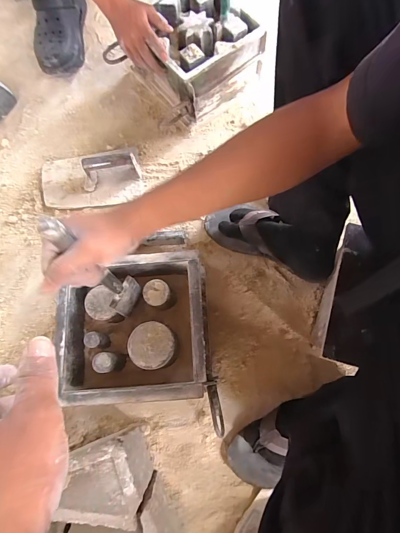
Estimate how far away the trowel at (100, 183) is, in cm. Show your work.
Edge pixels: (41, 190), (141, 173)
Real span ~ 22.4 cm
Apparent span = sqrt((141 - 41)**2 + (190 - 173)**2) = 101 px
Focal length ~ 300 px
Depth = focal length * real span / apparent span = 300 * 22.4 / 101 = 66.5 cm
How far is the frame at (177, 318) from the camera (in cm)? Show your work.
Edge pixels: (131, 255), (131, 402)
Real span ~ 26.7 cm
Apparent span = 402 - 255 = 147 px
Depth = focal length * real span / apparent span = 300 * 26.7 / 147 = 54.5 cm
